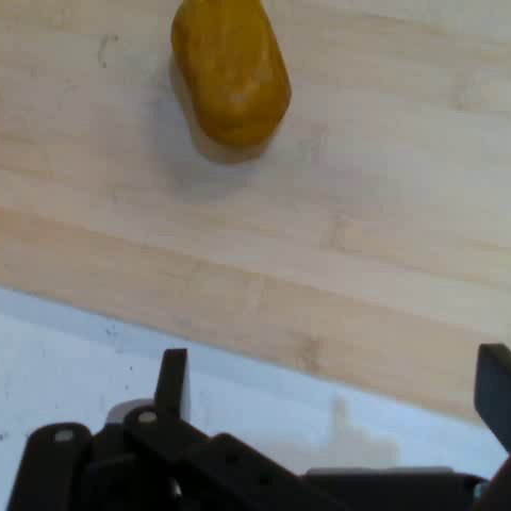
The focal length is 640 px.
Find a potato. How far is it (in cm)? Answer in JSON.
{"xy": [232, 72], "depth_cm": 33.9}
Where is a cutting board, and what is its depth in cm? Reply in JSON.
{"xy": [379, 257], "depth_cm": 37.2}
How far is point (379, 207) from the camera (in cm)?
37.6
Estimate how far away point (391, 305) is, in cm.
36.7
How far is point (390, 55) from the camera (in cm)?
39.0
